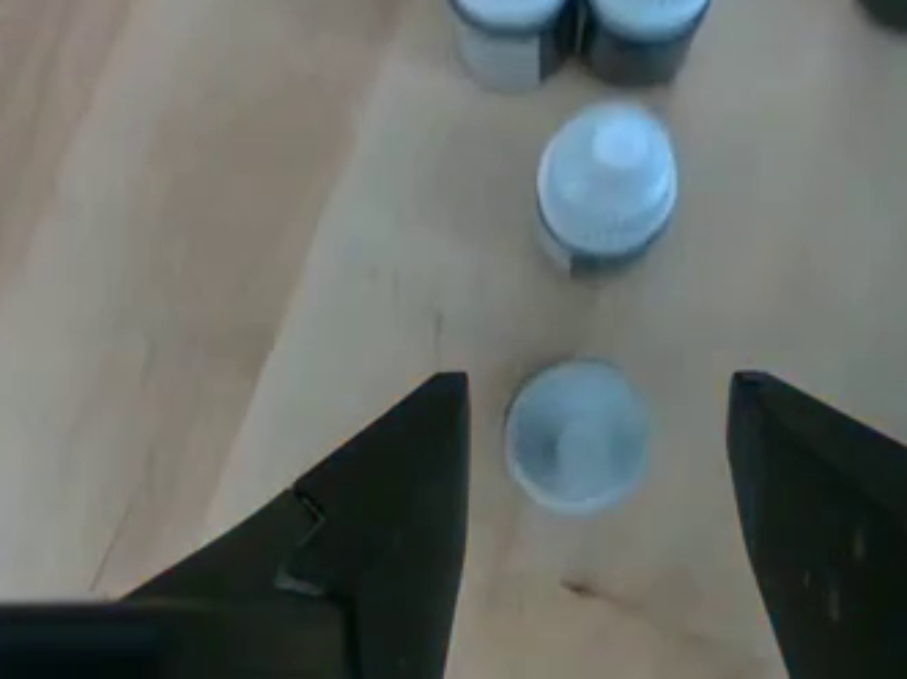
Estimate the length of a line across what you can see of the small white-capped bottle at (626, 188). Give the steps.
Physical size ≈ 1.7 cm
Opposite edges: (538, 188), (675, 188)
Apparent size = 675 - 538 = 137 px
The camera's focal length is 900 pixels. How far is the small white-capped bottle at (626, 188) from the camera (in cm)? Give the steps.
Distance = focal length × physical size / apparent size = 900 × 1.7 / 137 = 11.2 cm
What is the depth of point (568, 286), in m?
0.14
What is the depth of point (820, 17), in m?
0.15
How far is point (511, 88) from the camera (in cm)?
14.5
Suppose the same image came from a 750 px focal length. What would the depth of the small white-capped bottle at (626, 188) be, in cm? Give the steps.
Distance = focal length × physical size / apparent size = 750 × 1.7 / 137 = 9.3 cm
